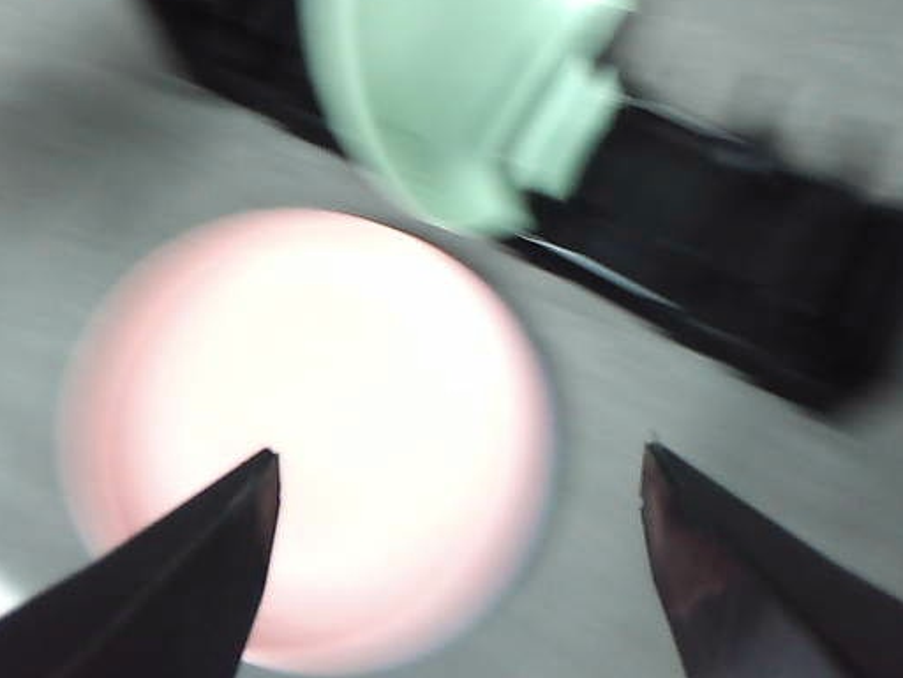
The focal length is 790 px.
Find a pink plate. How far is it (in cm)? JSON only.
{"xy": [305, 424], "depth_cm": 38.5}
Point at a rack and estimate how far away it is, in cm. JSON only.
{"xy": [745, 265], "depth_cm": 38.8}
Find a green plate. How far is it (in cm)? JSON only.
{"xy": [464, 27], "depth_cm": 37.1}
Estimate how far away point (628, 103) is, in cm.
42.6
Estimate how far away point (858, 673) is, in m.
0.07
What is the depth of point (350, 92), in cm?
29.9
